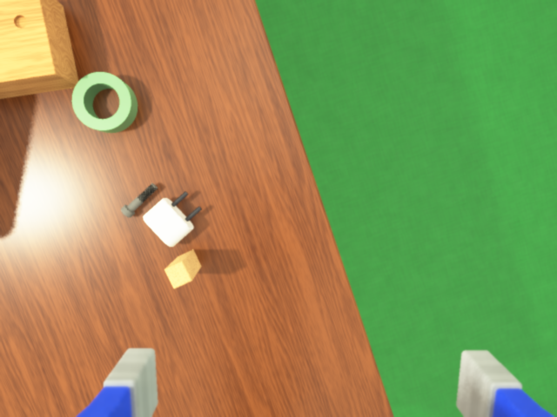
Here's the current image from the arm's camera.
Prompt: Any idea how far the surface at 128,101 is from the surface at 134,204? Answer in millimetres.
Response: 95 millimetres

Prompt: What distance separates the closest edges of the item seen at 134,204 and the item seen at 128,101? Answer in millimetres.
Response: 58 millimetres

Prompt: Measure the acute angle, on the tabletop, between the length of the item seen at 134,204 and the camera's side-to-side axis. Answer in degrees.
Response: 43°

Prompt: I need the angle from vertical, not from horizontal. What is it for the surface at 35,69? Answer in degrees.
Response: 90°

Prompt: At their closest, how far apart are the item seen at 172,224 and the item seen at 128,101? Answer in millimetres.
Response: 76 millimetres

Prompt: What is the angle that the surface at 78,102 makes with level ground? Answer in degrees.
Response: 1°

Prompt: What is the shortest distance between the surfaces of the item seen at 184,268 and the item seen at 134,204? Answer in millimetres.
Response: 58 millimetres

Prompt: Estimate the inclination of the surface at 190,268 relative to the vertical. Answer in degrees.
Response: 1°

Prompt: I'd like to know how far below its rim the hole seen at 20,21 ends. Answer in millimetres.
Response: 3 millimetres

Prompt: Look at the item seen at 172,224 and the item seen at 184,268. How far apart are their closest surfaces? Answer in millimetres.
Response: 12 millimetres

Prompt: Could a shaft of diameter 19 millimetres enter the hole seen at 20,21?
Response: no

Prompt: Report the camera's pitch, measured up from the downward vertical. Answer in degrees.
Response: 5°

